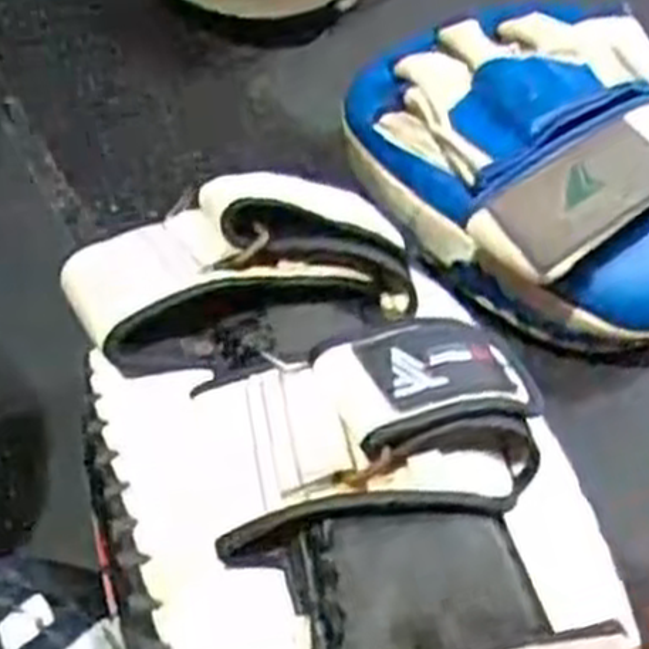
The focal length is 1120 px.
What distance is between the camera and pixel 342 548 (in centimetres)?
42.5

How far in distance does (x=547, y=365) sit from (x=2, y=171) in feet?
1.45

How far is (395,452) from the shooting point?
0.42 meters

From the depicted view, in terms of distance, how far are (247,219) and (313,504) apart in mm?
142

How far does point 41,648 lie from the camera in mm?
452

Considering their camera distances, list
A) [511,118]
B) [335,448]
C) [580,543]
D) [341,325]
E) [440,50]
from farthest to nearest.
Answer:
[440,50], [511,118], [341,325], [580,543], [335,448]

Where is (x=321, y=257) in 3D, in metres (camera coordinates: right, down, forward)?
(-0.001, -0.031, 0.519)

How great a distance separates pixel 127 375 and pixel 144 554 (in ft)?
0.27

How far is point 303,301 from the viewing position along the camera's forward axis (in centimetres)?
52.1

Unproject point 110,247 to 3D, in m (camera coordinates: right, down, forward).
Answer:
(-0.100, -0.036, 0.519)

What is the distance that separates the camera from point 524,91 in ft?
1.97

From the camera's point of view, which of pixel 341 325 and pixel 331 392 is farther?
pixel 341 325

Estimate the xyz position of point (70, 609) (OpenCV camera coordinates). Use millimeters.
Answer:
(-107, 119, 477)

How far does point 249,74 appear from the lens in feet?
2.67

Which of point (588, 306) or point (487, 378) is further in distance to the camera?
point (588, 306)

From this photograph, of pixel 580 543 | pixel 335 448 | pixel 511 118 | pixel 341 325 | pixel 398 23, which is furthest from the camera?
pixel 398 23

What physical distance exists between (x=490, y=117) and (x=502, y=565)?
0.844ft

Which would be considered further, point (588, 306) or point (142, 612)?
point (588, 306)

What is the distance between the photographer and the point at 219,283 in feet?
1.63

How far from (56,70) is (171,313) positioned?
375 millimetres

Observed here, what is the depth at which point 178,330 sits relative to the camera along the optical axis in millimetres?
497

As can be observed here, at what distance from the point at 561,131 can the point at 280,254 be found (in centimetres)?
17.4

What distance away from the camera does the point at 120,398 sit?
0.49 m
